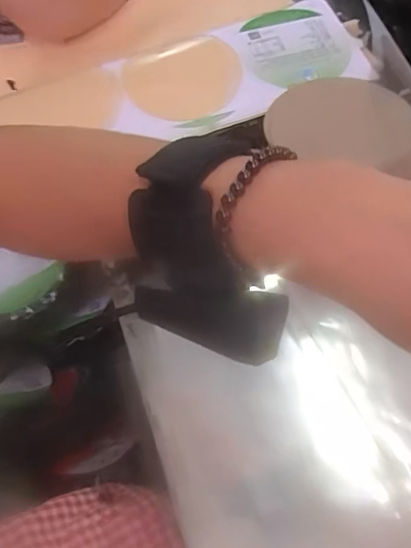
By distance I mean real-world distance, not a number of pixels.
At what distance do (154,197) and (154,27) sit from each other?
69.8 cm

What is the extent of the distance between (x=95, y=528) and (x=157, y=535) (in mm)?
47

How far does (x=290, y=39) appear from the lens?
0.644 metres

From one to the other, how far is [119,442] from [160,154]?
25.79 inches

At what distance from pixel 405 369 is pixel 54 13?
736 millimetres

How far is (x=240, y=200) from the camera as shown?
17.7cm

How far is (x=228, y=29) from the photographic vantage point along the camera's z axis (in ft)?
2.151

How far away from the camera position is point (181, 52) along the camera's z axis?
0.670 meters

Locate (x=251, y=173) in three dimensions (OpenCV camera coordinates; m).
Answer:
(0.018, -0.037, 0.179)

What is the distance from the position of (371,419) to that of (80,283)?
0.447 metres

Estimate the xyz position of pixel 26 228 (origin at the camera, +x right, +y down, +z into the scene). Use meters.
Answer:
(-0.083, -0.023, 0.245)

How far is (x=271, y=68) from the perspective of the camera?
63.1cm

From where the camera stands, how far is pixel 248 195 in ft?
0.583

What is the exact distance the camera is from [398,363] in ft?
1.306

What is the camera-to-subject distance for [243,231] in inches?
7.01

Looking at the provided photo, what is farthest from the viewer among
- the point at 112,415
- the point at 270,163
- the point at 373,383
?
the point at 112,415

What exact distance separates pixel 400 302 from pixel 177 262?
99mm

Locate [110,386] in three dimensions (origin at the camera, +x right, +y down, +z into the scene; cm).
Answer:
(-13.1, 15.9, 74.7)

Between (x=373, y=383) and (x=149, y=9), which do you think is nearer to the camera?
(x=373, y=383)

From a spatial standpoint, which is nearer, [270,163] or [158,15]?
[270,163]

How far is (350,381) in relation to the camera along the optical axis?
425 mm

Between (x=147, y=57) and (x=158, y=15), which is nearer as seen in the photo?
(x=147, y=57)

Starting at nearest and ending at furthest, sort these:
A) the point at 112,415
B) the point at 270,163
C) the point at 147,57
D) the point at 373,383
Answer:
the point at 270,163
the point at 373,383
the point at 147,57
the point at 112,415
